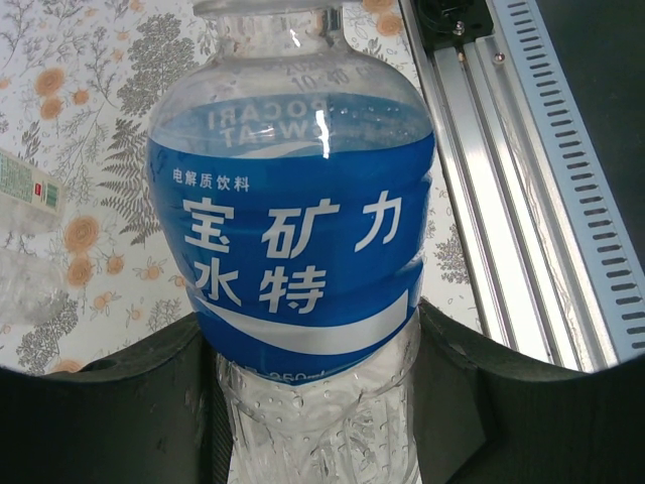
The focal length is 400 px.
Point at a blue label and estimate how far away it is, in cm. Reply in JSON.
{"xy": [296, 246], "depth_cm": 6.4}
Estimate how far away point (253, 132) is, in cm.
6.3
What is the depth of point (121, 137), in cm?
43.7
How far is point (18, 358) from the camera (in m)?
0.381
